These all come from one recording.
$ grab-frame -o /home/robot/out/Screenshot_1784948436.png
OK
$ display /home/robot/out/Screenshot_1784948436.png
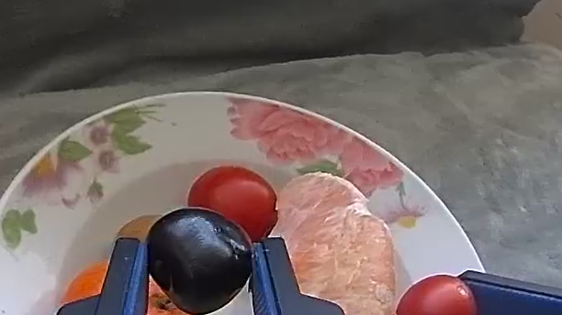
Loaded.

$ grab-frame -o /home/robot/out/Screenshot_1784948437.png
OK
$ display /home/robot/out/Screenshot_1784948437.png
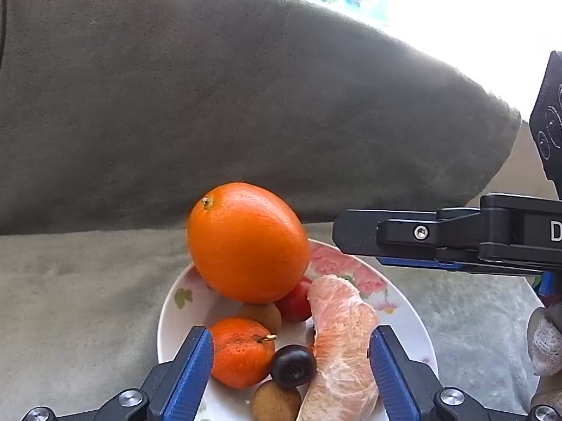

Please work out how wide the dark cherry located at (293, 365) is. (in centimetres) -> 2.4 cm
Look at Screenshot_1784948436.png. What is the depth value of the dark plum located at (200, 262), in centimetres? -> 11.4 cm
